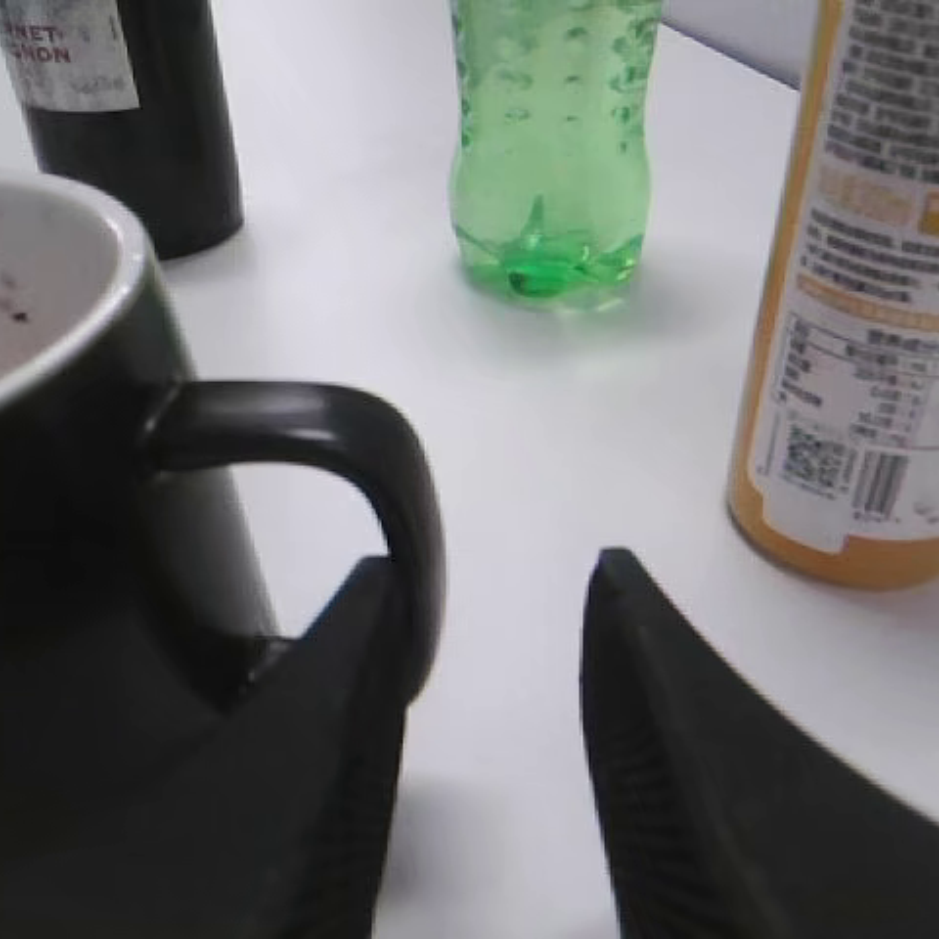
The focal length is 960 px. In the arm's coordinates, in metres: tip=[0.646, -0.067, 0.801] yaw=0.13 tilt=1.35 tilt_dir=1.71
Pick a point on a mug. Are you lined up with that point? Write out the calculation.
Mug: at (77, 625)
Going straight down, the gripper lands at: (520, 828)
Offset right in the picture ≈ -0.045 m
Offset up in the picture ≈ -0.008 m, ignoring height (the point only appears above the landing spot because of the viewpoint)
Picture right, in the arm's axes = (cos(yaw), sin(yaw)) = (cos(0.13), sin(0.13)) = (0.992, 0.130)
Picture up, in the arm's axes = (-sin(yaw), cos(yaw)) = (-0.130, 0.992)
Move = offset right × picture right + offset up × picture up = -0.045 × (0.992, 0.130) + (-0.008) × (-0.130, 0.992) = (-0.044, -0.014) m
New position = tip + move = (0.646, -0.067) + (-0.044, -0.014) = (0.602, -0.081) m
Distance to move = √((-0.044)² + (-0.014)²) = 0.046 m
Lined up (within 0.02 m)? 0.046 ≥ 0.02, so no
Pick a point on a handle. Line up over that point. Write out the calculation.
Handle: at (216, 425)
Going straight down, the gripper lands at: (520, 828)
Offset right in the picture ≈ -0.030 m
Offset up in the picture ≈ 0.007 m
Picture right, in the arm's axes = (cos(yaw), sin(yaw)) = (cos(0.13), sin(0.13)) = (0.992, 0.130)
Picture up, in the arm's axes = (-sin(yaw), cos(yaw)) = (-0.130, 0.992)
Move = offset right × picture right + offset up × picture up = -0.030 × (0.992, 0.130) + 0.007 × (-0.130, 0.992) = (-0.031, 0.003) m
New position = tip + move = (0.646, -0.067) + (-0.031, 0.003) = (0.615, -0.064) m
Distance to move = √((-0.031)² + 0.003²) = 0.031 m
Lined up before the move (within 0.02 m)? 0.031 ≥ 0.02, so no
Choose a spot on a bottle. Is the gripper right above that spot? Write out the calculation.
Bottle: at (116, 77)
Going straight down, the gripper lands at: (520, 828)
Offset right in the picture ≈ -0.102 m
Offset up in the picture ≈ 0.198 m
Picture right, in the arm's axes = (cos(yaw), sin(yaw)) = (cos(0.13), sin(0.13)) = (0.992, 0.130)
Picture up, in the arm's axes = (-sin(yaw), cos(yaw)) = (-0.130, 0.992)
Move = offset right × picture right + offset up × picture up = -0.102 × (0.992, 0.130) + 0.198 × (-0.130, 0.992) = (-0.127, 0.183) m
New position = tip + move = (0.646, -0.067) + (-0.127, 0.183) = (0.519, 0.116) m
Distance to move = √((-0.127)² + 0.183²) = 0.223 m
Lined up (within 0.02 m)? 0.223 ≥ 0.02, so no
